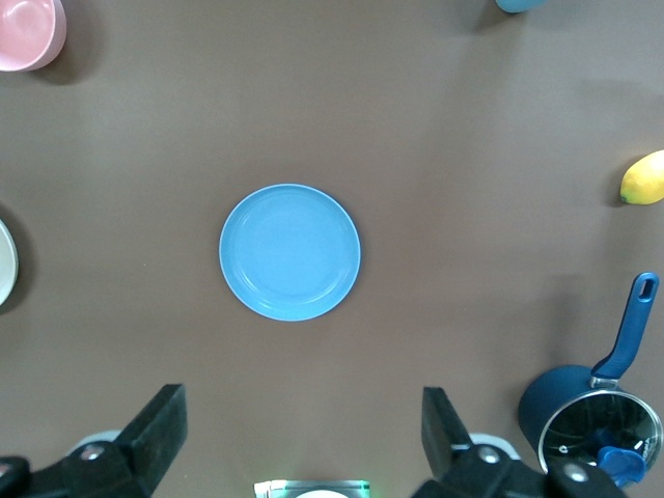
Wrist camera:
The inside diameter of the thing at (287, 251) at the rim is 0.185 metres.
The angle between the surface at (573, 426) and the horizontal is 7 degrees.
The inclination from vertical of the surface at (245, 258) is 82 degrees.
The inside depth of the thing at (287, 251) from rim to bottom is 0.010 metres.
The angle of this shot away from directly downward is 12 degrees.
